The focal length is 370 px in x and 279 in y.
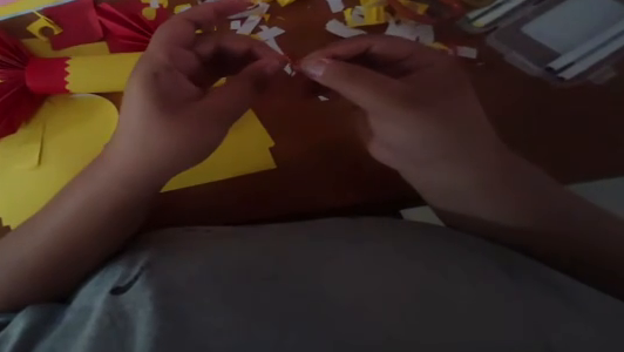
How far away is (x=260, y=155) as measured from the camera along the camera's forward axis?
391mm

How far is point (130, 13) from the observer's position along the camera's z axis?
35.4 cm

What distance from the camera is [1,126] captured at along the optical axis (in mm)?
317

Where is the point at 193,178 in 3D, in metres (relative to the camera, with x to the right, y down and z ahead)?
(-0.116, 0.009, 0.378)

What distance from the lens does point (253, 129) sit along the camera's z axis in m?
0.382

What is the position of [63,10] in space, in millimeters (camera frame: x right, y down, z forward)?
(-288, -252, 337)

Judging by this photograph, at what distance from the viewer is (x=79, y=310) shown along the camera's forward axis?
0.236 meters

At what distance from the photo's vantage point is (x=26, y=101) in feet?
1.069

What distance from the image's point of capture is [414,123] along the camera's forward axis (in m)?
0.241

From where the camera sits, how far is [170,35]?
19.0 cm

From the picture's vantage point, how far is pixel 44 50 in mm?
334

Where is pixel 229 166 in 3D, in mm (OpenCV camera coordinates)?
(-79, -8, 384)
